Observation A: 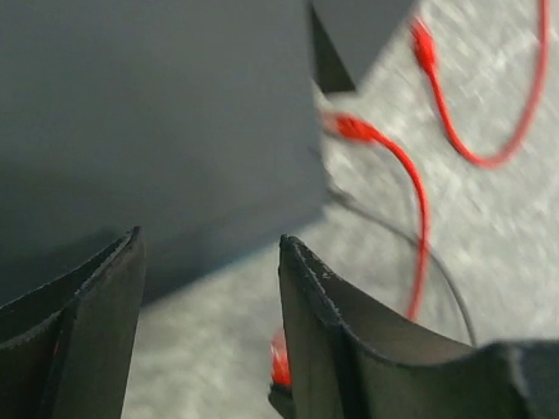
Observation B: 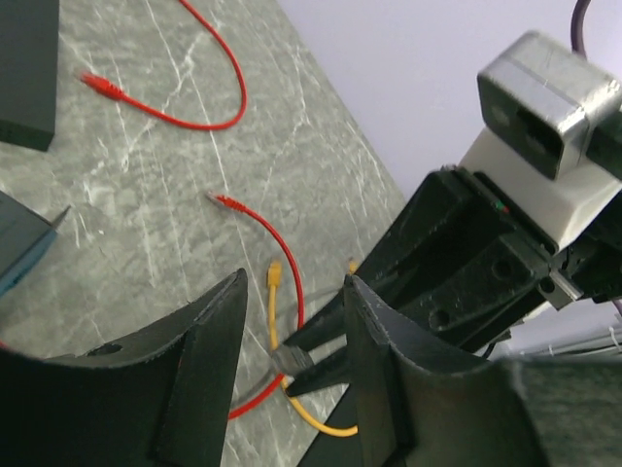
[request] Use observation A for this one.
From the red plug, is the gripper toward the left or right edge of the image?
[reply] left
